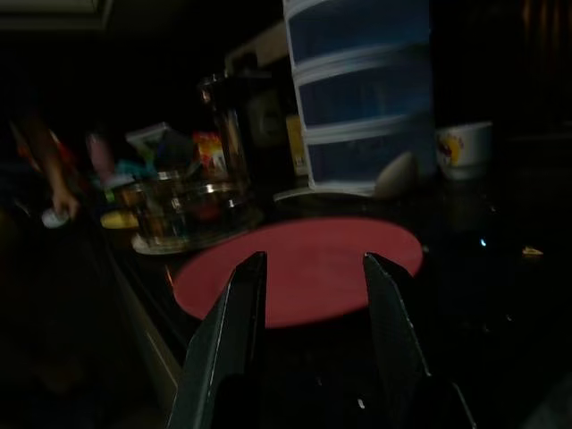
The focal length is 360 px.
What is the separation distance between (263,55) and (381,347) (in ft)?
3.624

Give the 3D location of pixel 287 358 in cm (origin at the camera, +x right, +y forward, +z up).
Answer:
(0.2, 21.2, -9.0)

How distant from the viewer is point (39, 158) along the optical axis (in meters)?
1.136

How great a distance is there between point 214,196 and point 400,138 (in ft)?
1.008

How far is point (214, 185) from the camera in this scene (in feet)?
1.928

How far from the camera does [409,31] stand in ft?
1.986

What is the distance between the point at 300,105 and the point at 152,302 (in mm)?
430

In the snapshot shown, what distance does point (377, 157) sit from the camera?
0.589 meters

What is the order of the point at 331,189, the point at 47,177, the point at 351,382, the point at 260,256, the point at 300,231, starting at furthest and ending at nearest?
the point at 47,177 → the point at 331,189 → the point at 300,231 → the point at 351,382 → the point at 260,256

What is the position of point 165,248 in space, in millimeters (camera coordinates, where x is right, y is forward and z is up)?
(-154, 472, -56)

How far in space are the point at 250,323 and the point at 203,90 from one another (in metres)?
0.791

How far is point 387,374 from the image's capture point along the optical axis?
8.1cm

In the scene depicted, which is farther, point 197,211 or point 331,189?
point 331,189

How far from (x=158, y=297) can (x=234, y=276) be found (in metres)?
0.283

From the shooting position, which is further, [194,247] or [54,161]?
[54,161]

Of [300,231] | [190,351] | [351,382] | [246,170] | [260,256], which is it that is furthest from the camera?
[246,170]

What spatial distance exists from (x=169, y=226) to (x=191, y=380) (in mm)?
433

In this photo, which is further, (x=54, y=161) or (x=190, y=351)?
(x=54, y=161)

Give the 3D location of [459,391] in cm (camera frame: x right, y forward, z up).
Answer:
(3.0, 6.2, -3.2)

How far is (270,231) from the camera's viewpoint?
435 mm

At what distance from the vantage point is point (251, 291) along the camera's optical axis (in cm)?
8.4

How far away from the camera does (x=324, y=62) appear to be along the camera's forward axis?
57.7cm

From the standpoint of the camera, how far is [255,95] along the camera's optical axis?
838 mm
